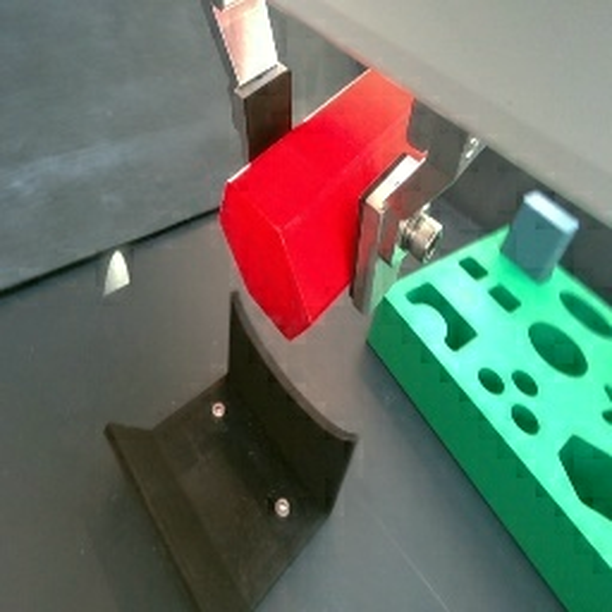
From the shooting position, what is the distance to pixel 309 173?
4.86 inches

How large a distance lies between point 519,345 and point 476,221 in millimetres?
254

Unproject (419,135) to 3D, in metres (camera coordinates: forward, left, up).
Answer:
(0.107, -0.035, 0.037)

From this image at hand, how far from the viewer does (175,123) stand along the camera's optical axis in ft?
1.425

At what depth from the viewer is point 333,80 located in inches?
23.61

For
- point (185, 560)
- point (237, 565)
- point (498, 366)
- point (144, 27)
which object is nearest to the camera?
point (185, 560)

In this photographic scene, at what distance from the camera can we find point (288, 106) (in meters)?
0.156

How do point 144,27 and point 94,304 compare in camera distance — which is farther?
point 144,27

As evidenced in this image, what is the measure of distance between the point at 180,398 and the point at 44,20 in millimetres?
316

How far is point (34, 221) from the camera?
344 millimetres

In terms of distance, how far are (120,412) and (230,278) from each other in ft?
0.501

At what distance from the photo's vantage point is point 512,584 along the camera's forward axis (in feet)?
0.864

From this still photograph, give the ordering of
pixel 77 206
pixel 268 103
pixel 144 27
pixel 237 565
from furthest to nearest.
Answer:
pixel 144 27, pixel 77 206, pixel 237 565, pixel 268 103

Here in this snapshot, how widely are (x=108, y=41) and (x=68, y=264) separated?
0.625 feet

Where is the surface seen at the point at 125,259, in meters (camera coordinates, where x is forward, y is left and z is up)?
(0.385, 0.180, 0.036)

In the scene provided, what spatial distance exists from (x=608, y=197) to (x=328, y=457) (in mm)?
203

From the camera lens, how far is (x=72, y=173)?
0.366 metres

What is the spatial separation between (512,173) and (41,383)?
57.5 cm

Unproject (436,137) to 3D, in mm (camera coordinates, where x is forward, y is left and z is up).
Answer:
(102, -38, 35)

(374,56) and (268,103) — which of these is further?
(268,103)

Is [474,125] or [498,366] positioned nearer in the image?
[474,125]

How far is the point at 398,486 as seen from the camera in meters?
0.292

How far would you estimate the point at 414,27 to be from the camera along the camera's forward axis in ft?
0.238
